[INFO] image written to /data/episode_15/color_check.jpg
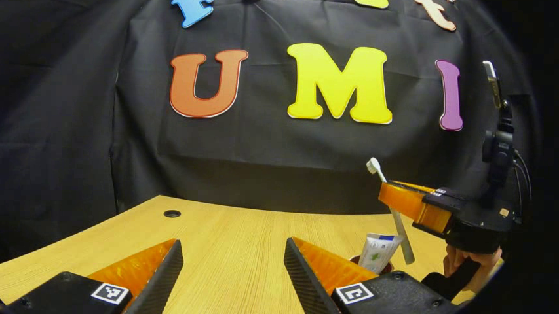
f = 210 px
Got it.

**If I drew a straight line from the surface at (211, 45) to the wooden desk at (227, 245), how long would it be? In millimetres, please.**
approximately 762mm

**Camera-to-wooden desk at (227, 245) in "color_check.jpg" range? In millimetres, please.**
approximately 450mm

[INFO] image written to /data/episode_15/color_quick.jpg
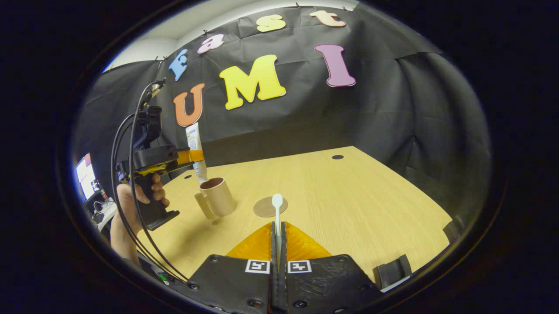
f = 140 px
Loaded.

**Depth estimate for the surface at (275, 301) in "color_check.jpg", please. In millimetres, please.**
approximately 279mm

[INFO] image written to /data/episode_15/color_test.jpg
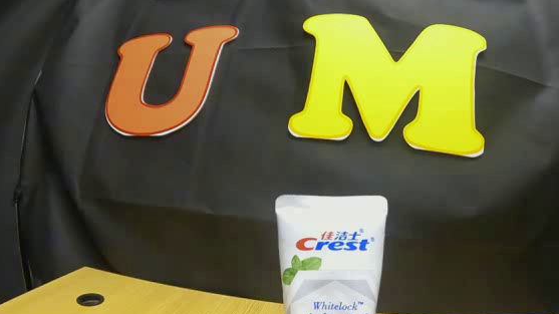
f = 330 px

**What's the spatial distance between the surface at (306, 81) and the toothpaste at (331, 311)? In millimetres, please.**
approximately 557mm

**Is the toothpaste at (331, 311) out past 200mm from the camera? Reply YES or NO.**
NO

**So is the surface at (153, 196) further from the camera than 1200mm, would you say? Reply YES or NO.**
NO

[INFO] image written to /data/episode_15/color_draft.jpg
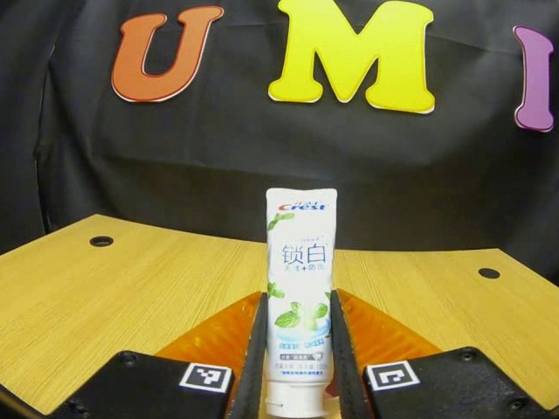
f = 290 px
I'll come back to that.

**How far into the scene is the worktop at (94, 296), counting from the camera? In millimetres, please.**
approximately 359mm

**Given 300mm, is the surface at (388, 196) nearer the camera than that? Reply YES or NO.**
NO

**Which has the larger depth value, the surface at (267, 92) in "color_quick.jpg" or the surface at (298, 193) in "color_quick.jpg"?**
the surface at (267, 92) in "color_quick.jpg"

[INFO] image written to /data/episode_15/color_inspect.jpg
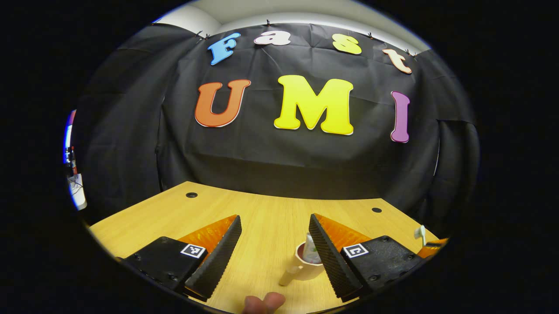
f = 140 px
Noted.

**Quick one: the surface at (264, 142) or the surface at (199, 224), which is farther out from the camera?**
the surface at (264, 142)

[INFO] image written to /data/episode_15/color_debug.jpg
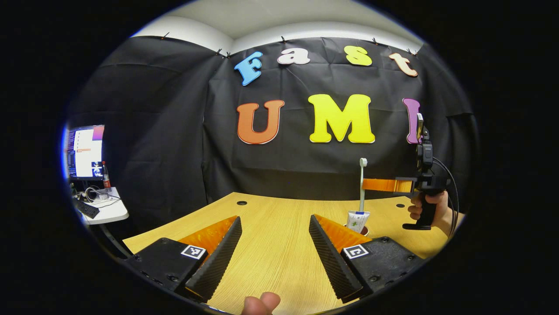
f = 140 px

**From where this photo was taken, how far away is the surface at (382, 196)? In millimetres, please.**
approximately 635mm

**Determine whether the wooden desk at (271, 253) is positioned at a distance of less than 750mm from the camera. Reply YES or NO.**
YES

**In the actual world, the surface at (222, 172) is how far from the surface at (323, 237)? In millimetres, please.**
approximately 849mm

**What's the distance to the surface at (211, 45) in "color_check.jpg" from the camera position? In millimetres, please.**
approximately 659mm

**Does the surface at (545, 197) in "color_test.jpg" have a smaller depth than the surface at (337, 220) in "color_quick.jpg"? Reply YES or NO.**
NO

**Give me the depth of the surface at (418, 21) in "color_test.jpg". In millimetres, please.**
approximately 578mm

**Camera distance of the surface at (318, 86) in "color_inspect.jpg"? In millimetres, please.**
approximately 556mm

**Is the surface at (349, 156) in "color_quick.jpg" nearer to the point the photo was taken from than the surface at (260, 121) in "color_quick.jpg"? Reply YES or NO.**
YES

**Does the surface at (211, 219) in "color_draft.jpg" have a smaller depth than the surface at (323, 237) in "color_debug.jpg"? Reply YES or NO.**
NO

